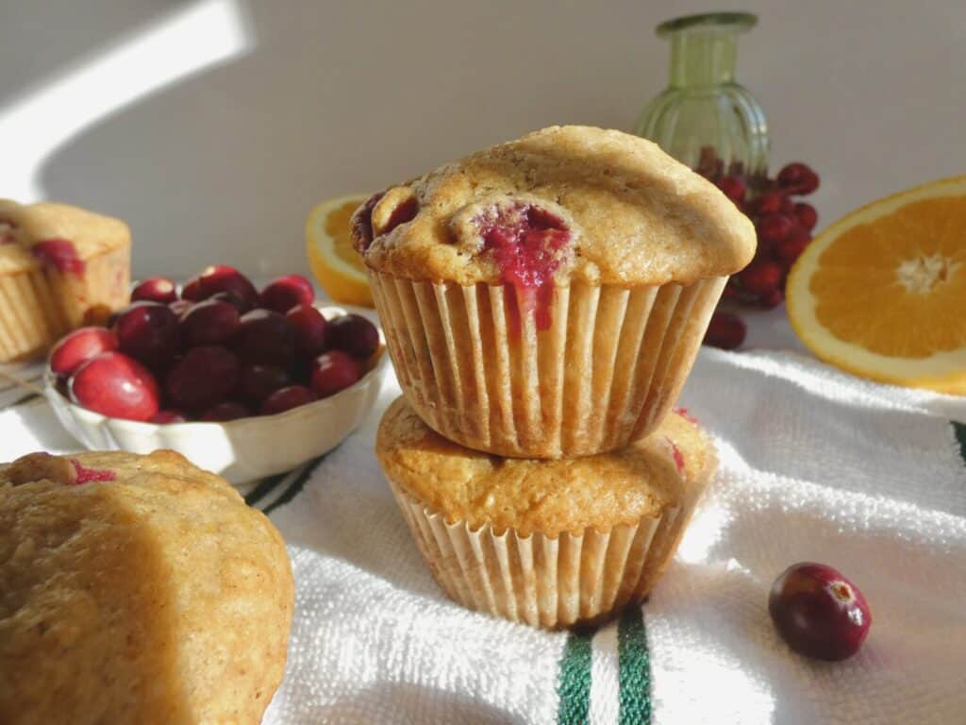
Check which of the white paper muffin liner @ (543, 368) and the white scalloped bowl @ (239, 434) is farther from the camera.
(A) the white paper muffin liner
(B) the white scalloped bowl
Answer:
(B)
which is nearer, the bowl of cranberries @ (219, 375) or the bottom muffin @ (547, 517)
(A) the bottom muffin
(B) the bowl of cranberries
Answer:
(A)
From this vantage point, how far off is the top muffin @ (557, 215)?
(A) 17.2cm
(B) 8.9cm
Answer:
(A)
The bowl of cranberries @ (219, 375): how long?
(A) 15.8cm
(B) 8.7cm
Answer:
(B)
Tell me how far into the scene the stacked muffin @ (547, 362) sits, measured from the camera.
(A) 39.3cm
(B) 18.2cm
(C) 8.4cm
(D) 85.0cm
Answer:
(B)
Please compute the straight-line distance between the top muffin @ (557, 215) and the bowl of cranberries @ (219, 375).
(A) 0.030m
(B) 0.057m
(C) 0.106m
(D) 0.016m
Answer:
(C)
